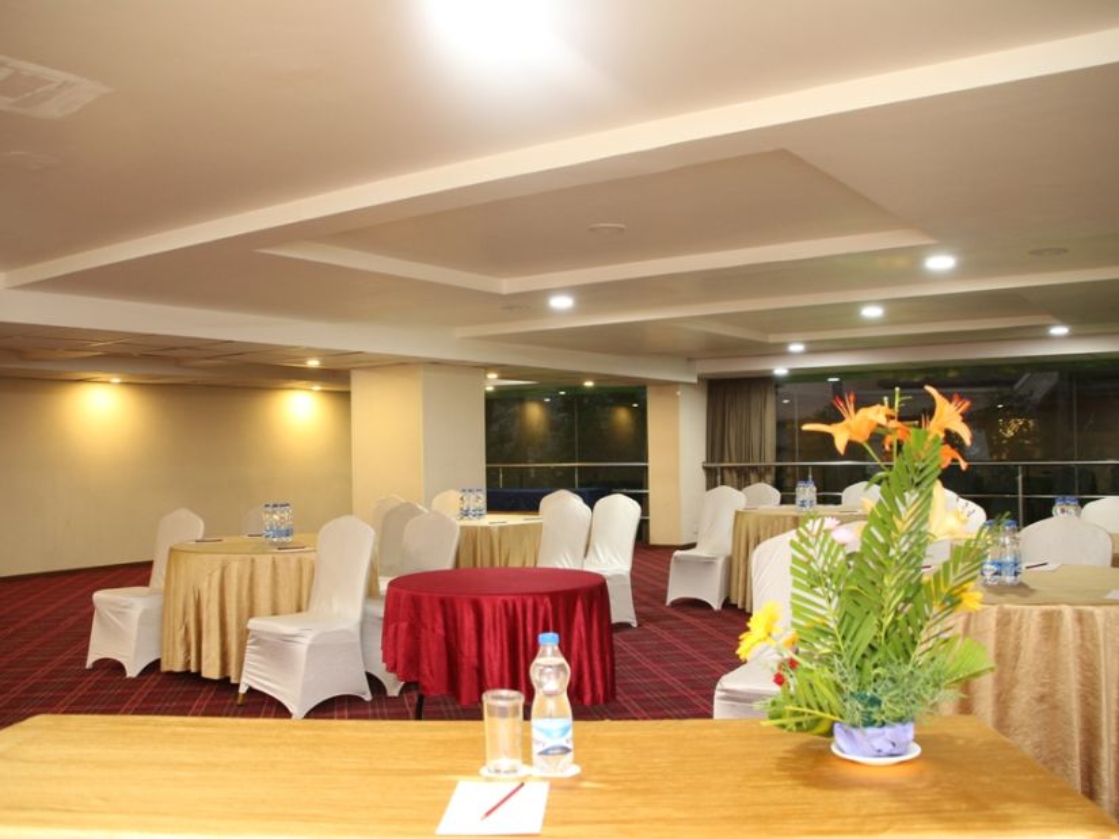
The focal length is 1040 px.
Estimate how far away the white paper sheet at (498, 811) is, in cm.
175.4
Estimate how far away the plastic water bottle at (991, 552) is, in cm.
402.0
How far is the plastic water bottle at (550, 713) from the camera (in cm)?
195.8
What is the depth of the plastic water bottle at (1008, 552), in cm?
397.9
